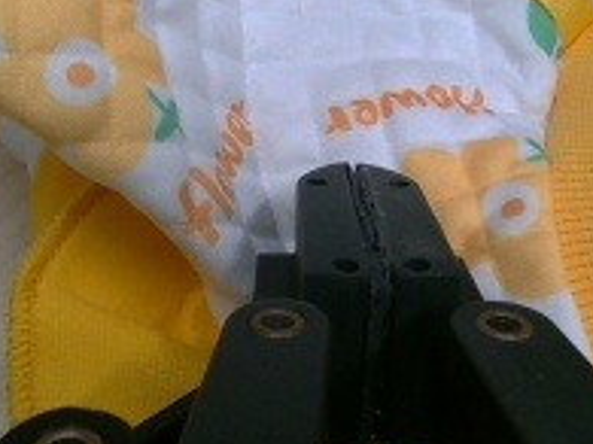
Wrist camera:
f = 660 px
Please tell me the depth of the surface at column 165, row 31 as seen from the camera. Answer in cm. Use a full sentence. The range from the camera to the surface at column 165, row 31 is 9.8 centimeters.
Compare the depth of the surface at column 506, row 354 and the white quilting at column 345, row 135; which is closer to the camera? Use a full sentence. For the surface at column 506, row 354 versus the white quilting at column 345, row 135, closer to the camera is the surface at column 506, row 354.
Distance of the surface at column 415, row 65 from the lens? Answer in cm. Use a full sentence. The surface at column 415, row 65 is at a depth of 11.4 centimeters.
